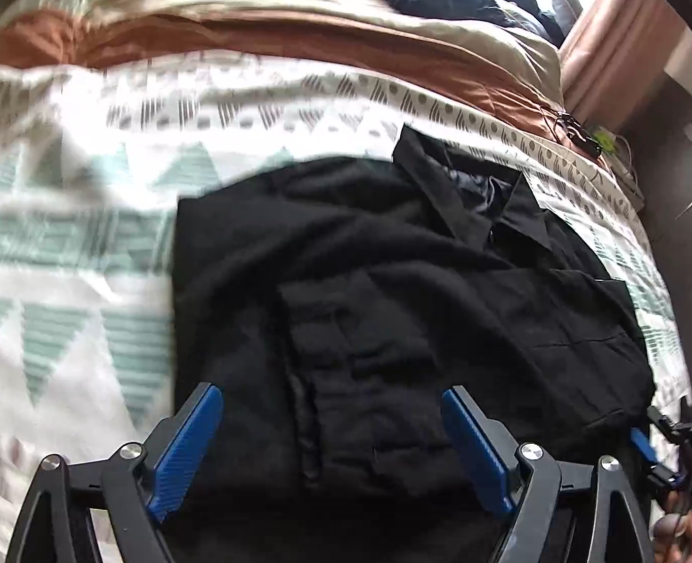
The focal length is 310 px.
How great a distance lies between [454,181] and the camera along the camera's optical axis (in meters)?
0.284

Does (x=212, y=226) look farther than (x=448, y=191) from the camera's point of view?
No

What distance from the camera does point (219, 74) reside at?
0.299 m

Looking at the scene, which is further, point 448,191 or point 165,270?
point 448,191

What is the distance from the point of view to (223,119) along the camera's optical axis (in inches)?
10.58

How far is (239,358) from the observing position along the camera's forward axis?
0.140m

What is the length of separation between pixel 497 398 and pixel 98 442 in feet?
0.762

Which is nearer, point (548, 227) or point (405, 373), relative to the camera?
point (405, 373)

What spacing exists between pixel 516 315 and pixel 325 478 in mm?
175

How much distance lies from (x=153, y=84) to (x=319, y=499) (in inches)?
16.95

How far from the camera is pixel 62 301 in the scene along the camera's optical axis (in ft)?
0.463

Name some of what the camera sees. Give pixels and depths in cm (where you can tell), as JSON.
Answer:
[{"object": "pleated sleeve cuff", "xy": [360, 365], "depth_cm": 15.0}, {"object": "black collared garment", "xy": [381, 263], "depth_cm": 19.7}, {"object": "patterned bedspread", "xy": [51, 284]}, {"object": "pink curtain", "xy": [620, 35]}]

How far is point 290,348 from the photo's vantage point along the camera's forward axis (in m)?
0.150

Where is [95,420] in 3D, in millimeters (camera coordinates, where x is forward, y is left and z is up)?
(116, 135, -73)

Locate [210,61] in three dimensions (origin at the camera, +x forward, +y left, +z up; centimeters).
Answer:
(31.0, 17.1, 29.6)

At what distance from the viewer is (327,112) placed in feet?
1.017

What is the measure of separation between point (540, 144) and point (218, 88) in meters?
0.504

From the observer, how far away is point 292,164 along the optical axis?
236 millimetres
